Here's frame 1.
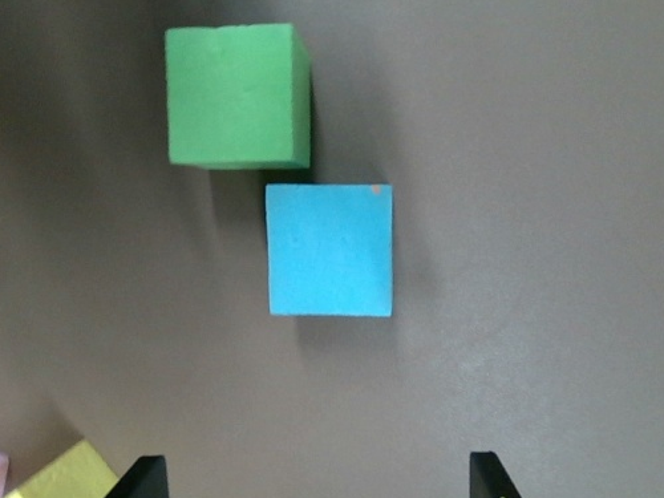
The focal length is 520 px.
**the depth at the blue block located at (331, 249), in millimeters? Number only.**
241

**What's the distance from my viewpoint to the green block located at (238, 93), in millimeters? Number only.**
241

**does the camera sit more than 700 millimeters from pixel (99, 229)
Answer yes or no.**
No

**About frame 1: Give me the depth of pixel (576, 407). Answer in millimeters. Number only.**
289

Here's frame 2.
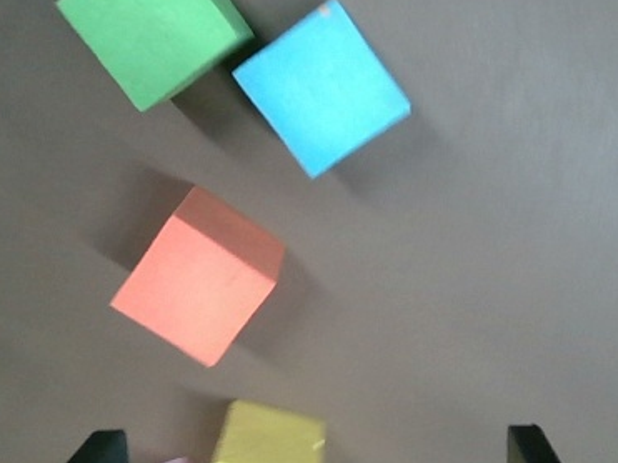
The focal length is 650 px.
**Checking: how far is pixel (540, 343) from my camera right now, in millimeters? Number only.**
389

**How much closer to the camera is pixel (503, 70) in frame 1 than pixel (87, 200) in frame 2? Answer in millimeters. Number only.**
100

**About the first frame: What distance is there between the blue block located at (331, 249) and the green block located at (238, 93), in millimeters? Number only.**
83

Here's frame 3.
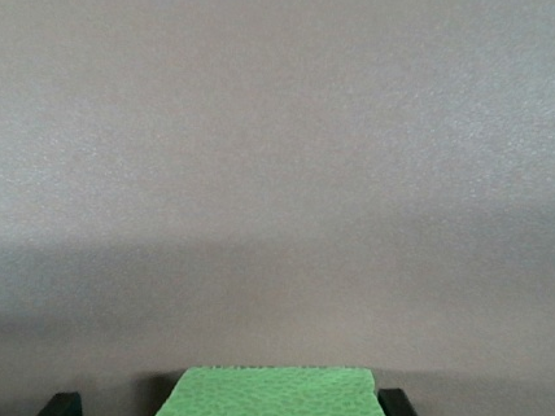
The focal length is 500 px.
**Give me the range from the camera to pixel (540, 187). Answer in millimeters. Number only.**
160

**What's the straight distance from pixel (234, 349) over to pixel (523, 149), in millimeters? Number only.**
113

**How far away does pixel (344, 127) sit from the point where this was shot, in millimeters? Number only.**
164

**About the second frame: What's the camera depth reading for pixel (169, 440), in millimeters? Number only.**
427

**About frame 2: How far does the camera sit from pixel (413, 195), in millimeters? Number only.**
366

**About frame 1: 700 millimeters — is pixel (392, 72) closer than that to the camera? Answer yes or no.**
Yes

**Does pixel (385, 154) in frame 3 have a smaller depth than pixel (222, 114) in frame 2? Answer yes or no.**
Yes

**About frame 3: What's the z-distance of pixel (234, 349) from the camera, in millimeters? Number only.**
165

